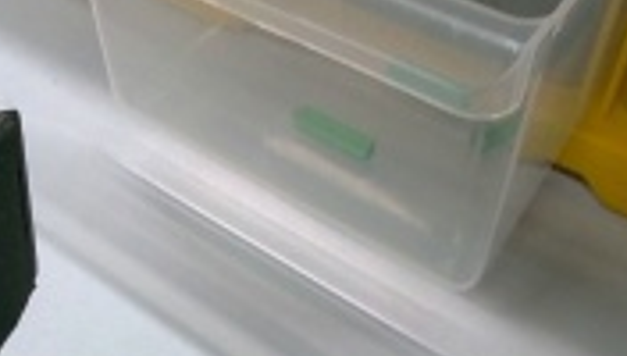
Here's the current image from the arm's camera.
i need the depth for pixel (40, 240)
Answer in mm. 219
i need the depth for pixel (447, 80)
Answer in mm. 124
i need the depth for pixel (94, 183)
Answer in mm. 232
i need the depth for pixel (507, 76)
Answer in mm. 120
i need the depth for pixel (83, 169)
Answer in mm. 236
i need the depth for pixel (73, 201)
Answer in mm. 227
